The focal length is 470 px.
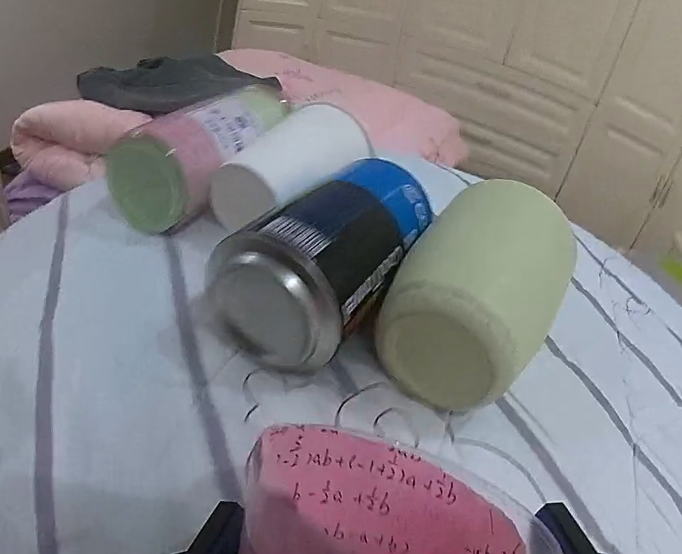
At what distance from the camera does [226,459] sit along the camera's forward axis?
0.511 ft

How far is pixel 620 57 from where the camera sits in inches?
57.88

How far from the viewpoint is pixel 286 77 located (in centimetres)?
126.3

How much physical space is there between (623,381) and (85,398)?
0.906 feet

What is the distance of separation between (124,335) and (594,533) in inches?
8.73

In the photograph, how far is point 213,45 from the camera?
3344 millimetres

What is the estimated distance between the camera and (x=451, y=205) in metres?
0.234

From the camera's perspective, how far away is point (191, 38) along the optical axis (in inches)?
121.65

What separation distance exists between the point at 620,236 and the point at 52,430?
212.8cm

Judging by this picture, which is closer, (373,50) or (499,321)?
(499,321)

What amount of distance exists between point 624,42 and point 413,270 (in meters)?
1.885

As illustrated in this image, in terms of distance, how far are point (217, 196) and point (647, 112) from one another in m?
1.900

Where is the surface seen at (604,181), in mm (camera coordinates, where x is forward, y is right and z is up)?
(1731, 1072, 460)

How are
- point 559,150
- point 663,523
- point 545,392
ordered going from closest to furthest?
point 663,523 → point 545,392 → point 559,150

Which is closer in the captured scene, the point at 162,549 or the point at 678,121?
the point at 162,549

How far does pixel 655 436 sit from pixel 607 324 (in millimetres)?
94

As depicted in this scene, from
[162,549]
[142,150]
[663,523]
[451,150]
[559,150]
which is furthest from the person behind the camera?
[559,150]

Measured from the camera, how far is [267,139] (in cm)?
27.4

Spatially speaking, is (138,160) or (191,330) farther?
(138,160)

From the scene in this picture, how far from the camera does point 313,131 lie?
28.0 cm

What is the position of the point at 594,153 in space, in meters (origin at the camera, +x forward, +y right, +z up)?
(1.698, 1.011, 0.568)

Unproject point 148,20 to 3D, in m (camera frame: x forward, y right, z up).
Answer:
(2.654, -1.306, 1.809)

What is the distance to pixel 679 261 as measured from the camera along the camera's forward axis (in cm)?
126.0
